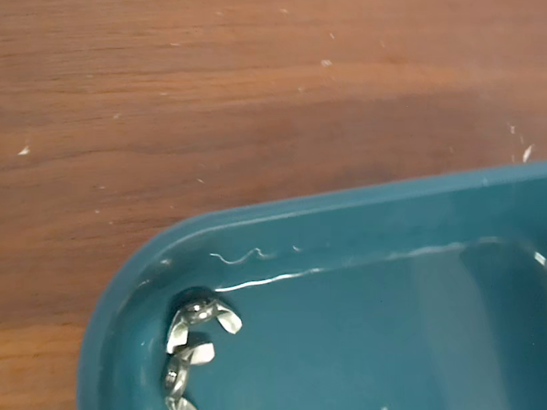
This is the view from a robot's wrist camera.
- For the spot at pixel (331, 162) and the spot at pixel (31, 179), whose distance to the camera is larger?
- the spot at pixel (331, 162)
- What distance separates the spot at pixel (173, 192) from the camera (m)?
- 0.212 metres
- Looking at this photo, is the spot at pixel (501, 243) or the spot at pixel (121, 388) farther from where the picture was taken?
- the spot at pixel (501, 243)
- Looking at this photo, what's the depth of the spot at pixel (272, 179) (m)?
- 0.225 metres
- So how far away from us is the spot at pixel (431, 364) in this picture (m)?
- 0.215 metres
